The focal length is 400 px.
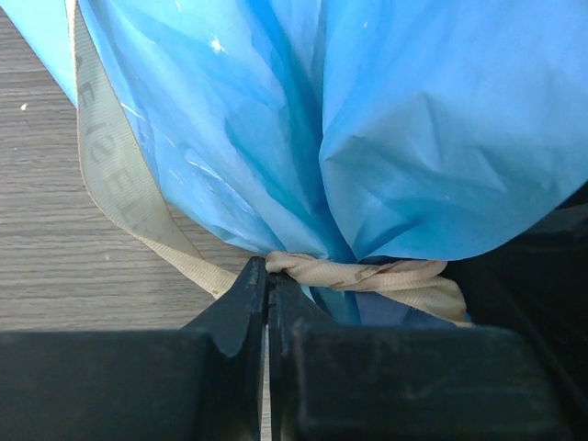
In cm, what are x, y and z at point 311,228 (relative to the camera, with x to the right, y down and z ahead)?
(0.5, 0.2, 12.6)

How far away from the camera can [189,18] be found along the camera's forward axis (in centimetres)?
11.5

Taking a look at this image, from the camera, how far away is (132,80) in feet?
0.40

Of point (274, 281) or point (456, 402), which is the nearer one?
point (456, 402)

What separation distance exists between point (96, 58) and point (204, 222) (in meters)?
0.06

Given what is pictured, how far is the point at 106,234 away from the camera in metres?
0.18

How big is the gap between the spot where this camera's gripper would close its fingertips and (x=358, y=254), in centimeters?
3.8

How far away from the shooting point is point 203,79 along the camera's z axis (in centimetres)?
11.6

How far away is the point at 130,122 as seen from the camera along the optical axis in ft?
0.42

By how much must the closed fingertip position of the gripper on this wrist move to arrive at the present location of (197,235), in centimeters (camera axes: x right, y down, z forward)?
(-3.2, -1.2, 2.8)

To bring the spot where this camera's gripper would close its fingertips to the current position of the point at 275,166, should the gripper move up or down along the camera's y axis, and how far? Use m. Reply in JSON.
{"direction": "up", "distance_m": 0.035}

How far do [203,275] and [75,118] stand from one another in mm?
90

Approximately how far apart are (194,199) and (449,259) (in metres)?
0.08

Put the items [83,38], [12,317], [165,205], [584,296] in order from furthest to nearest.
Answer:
[12,317], [165,205], [83,38], [584,296]

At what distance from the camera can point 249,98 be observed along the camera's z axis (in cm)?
11.8

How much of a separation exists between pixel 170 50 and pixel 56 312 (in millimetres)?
138

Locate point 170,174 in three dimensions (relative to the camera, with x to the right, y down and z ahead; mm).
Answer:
(-42, -16, 132)

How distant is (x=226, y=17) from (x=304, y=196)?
5.8 centimetres

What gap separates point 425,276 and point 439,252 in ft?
0.05

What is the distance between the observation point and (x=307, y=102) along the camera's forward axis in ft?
0.42

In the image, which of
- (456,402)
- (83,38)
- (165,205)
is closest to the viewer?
(456,402)

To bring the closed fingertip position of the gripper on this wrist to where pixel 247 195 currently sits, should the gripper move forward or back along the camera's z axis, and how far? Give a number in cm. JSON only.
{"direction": "back", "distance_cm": 2.6}

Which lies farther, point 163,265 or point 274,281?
point 163,265

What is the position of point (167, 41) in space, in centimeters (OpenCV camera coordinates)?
(-3.7, -5.2, 11.4)

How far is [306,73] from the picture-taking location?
0.13m

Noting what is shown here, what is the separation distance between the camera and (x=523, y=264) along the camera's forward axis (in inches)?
4.04

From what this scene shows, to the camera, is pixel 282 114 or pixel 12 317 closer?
pixel 282 114
